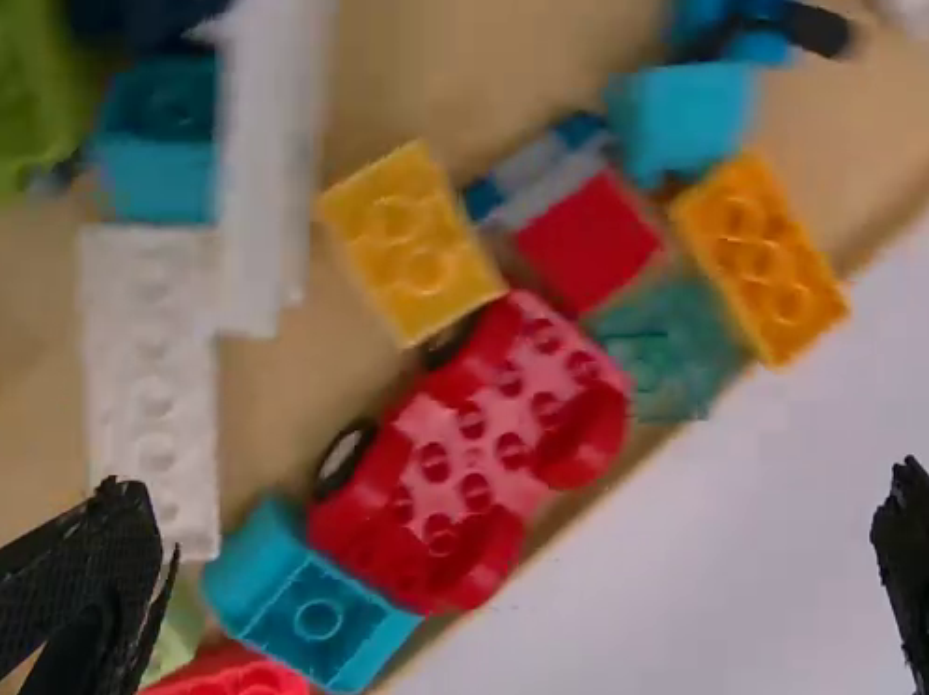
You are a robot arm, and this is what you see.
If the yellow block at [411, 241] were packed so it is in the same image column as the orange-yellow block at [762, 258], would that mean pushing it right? Yes.
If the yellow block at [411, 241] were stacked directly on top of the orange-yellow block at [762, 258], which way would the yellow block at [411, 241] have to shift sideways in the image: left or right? Right.
